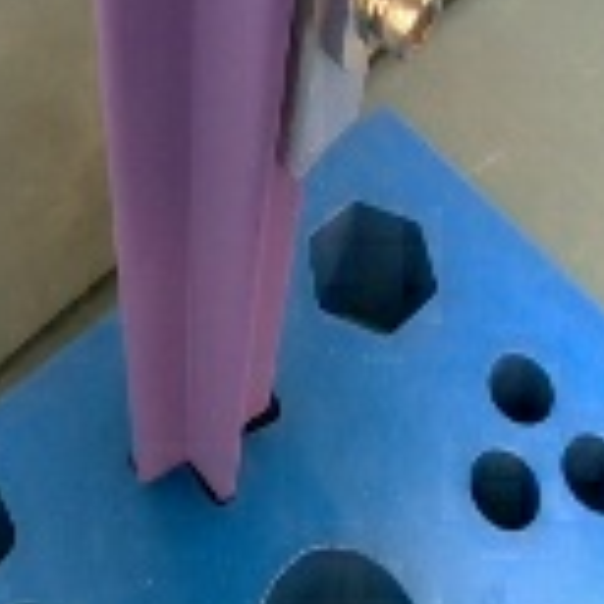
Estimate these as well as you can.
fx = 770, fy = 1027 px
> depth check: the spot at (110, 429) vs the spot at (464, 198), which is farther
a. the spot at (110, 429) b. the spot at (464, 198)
b.
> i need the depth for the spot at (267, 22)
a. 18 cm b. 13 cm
b.
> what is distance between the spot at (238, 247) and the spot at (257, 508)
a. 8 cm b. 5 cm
a.
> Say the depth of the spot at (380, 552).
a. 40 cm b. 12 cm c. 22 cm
c.
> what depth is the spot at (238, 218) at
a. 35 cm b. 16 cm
b.
